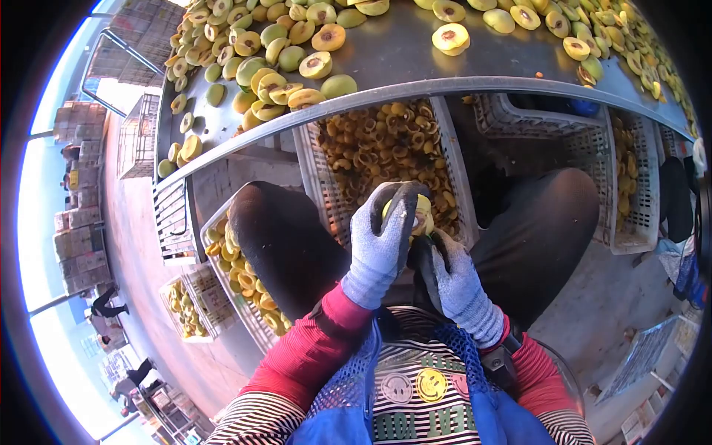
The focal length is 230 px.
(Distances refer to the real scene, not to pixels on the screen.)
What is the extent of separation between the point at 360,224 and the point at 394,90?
0.187m

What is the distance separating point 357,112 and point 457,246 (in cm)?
44.4

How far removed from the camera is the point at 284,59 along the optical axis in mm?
314

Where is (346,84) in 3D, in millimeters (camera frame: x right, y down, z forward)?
(-31, -225, 303)

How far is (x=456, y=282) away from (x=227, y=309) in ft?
3.704

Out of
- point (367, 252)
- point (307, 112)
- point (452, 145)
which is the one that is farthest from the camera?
point (452, 145)

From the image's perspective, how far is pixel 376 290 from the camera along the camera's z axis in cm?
24.0

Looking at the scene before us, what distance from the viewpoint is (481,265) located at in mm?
316

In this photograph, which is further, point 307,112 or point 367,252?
point 307,112

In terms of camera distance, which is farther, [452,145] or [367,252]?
[452,145]

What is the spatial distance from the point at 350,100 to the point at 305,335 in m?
0.315

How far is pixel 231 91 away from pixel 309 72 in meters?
0.247

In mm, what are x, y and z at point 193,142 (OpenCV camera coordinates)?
(-411, -205, 395)

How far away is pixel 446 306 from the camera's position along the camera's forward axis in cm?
22.6

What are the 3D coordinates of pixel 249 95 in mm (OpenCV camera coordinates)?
(-232, -262, 349)

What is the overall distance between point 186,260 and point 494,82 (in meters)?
1.661

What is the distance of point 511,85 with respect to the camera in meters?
0.219

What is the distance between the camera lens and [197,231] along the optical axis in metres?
0.838

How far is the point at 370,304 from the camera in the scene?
0.244 metres

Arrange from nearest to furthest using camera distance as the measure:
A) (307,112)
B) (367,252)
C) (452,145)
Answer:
(367,252)
(307,112)
(452,145)

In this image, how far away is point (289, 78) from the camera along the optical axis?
350 millimetres

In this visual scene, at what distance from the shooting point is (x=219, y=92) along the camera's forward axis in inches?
15.24
